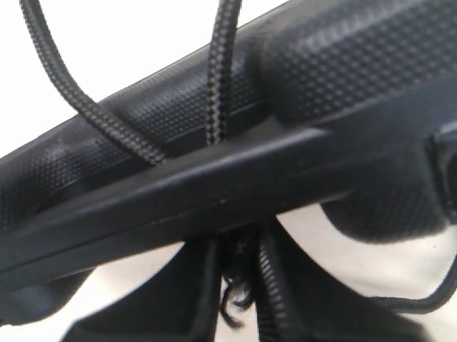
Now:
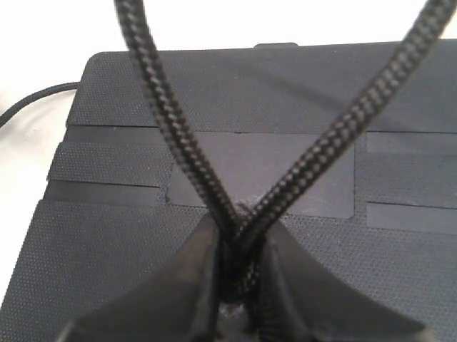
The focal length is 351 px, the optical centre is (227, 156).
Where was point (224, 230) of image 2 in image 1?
moved
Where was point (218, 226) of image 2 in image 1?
on the gripper
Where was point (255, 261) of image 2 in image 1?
on the gripper
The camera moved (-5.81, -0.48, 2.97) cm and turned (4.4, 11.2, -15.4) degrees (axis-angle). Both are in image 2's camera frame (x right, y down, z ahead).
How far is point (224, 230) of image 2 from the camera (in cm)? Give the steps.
Match in image 1: it moved, so can't triangulate
Estimated depth ≈ 10.2 cm
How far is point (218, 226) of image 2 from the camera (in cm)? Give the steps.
Match in image 1: it moves with the camera, so can't triangulate
Estimated depth ≈ 10.3 cm
